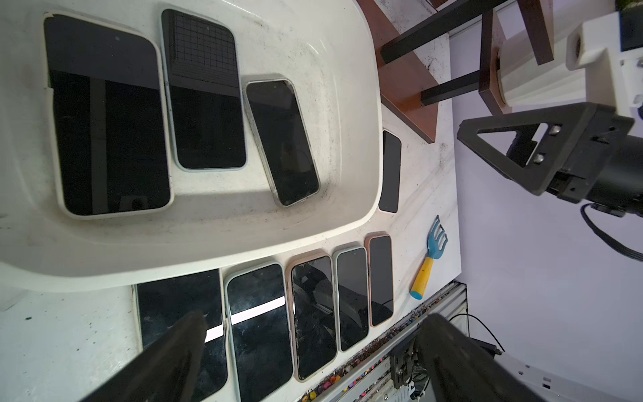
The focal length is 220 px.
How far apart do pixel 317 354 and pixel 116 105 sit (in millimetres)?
361

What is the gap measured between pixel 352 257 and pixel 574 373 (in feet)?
2.152

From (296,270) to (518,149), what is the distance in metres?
0.268

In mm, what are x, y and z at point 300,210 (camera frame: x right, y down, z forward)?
(-22, 16, 317)

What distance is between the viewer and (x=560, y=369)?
557 millimetres

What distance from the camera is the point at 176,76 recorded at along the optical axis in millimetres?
228

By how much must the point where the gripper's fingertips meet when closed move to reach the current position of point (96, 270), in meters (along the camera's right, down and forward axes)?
(-0.136, -0.008, 0.044)

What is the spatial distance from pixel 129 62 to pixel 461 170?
78.1cm

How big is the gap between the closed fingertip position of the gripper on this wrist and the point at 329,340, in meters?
0.289

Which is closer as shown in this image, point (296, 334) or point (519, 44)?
point (296, 334)

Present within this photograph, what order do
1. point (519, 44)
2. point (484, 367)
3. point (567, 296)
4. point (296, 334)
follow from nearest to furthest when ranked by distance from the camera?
point (484, 367) < point (296, 334) < point (519, 44) < point (567, 296)

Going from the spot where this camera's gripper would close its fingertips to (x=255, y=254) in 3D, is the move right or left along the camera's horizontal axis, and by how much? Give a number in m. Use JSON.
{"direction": "left", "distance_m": 0.053}

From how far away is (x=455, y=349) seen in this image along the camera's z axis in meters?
0.080

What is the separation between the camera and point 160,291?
0.212 meters

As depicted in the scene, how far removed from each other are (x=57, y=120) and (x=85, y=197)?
0.196 feet

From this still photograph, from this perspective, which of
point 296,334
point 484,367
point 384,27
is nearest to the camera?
point 484,367

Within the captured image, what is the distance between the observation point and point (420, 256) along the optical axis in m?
0.537

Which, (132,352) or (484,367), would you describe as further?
(132,352)

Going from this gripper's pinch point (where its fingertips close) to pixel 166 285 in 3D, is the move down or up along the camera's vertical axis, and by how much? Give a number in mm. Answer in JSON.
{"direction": "down", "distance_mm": 28}

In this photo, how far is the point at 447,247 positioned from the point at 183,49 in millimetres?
703

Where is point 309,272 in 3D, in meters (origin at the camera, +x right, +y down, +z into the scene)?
(-0.010, 0.100, 0.321)

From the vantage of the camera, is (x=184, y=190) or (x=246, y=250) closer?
(x=246, y=250)

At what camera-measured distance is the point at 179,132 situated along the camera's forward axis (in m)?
0.228

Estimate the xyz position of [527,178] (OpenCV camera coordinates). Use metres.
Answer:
(0.178, -0.015, 0.190)

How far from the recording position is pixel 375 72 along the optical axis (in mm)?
312

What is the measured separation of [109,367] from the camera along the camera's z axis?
0.195 metres

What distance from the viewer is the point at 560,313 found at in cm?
55.0
